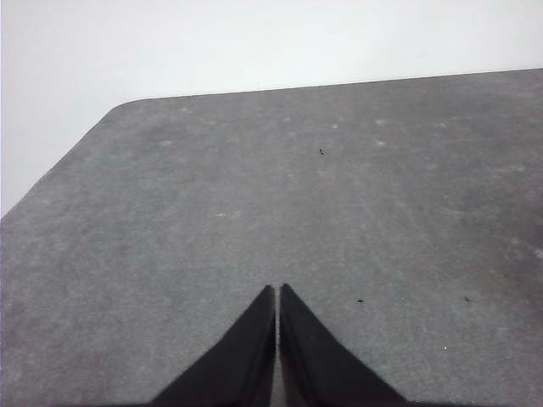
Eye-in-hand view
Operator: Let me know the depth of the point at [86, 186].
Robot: Looking through the camera, the point at [86, 186] is about 17.4 inches away.
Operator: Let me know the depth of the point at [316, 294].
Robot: Looking through the camera, the point at [316, 294] is about 11.0 inches away.
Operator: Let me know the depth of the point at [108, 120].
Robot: Looking through the camera, the point at [108, 120] is about 24.7 inches away.
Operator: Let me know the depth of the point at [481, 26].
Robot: Looking through the camera, the point at [481, 26] is about 25.7 inches away.
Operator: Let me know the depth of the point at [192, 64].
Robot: Looking through the camera, the point at [192, 64] is about 26.3 inches away.
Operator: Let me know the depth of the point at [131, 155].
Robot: Looking through the camera, the point at [131, 155] is about 19.8 inches away.
